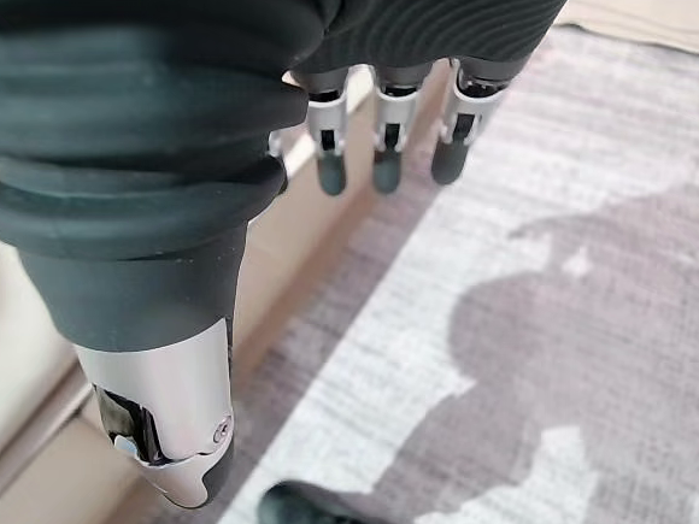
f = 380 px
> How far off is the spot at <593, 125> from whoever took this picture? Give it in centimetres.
74 centimetres, roughly.
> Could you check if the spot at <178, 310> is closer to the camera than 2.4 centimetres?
No.
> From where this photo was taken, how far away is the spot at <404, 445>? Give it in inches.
Around 19 inches.
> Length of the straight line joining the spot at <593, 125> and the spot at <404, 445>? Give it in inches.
It comes to 26 inches.
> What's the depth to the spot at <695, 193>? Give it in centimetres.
Around 65 centimetres.
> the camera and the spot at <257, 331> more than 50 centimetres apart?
No.
